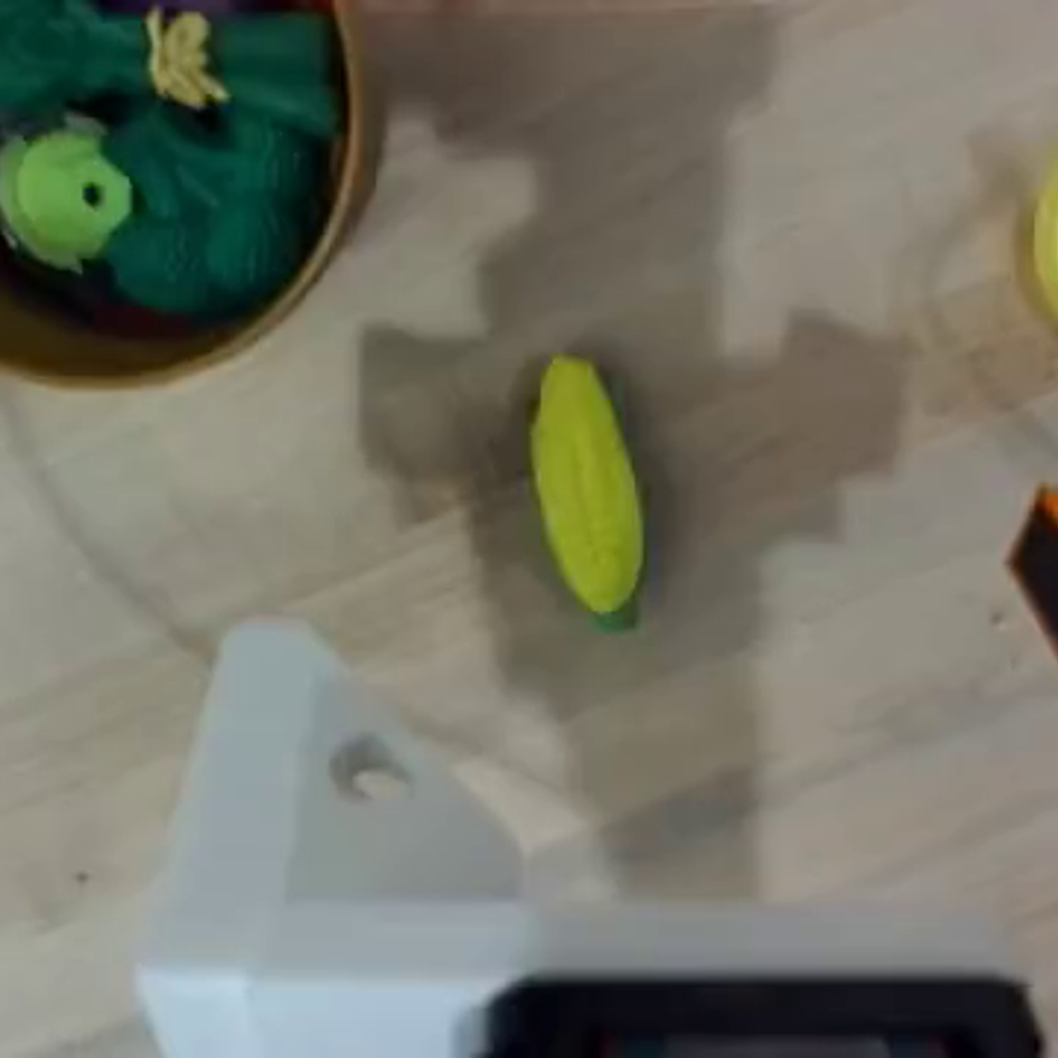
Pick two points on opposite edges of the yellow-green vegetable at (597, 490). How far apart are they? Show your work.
Real size ≈ 3.3 cm
Endpoints: (539, 504), (636, 482)
Size in the image = √((636 - 539)² + (504 - 482)²) = 99 px
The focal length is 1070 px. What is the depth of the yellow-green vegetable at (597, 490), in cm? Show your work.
Depth = focal length × real size / size in the image = 1070 × 3.3 / 99 = 35.7 cm
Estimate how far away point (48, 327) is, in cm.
31.3
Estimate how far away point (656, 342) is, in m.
0.371
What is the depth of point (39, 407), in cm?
36.8
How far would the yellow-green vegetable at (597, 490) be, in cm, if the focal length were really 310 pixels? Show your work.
Depth = focal length × real size / size in the image = 310 × 3.3 / 99 = 10.3 cm
